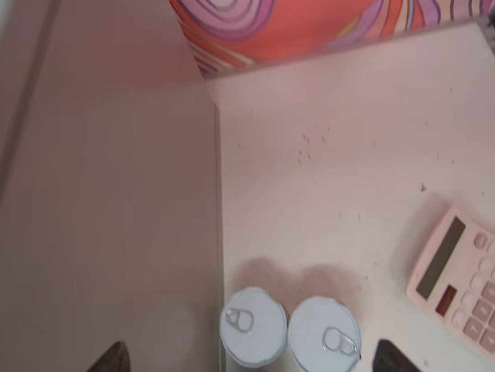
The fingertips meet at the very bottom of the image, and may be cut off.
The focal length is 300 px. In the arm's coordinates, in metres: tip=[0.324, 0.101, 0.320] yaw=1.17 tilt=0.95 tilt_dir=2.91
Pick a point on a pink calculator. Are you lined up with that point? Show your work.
Pink calculator: at (487, 294)
Going straight down, the gripper lands at: (297, 351)
Error right in the image ≈ 0.208 m
Error up in the image ≈ 0.051 m
Image right, in the arm's axes = (cos(yaw), sin(yaw)) = (cos(1.17), sin(1.17)) = (0.390, 0.921)
Image up, in the arm's axes = (-sin(yaw), cos(yaw)) = (-0.921, 0.390)
Move = error right × image right + error up × image up = 0.208 × (0.390, 0.921) + 0.051 × (-0.921, 0.390) = (0.034, 0.211) m
Goal = tip + move = (0.324, 0.101) + (0.034, 0.211) = (0.358, 0.312) m
Distance to move = √(0.034² + 0.211²) = 0.214 m
Lined up (within 0.02 m)? 0.214 ≥ 0.02, so no
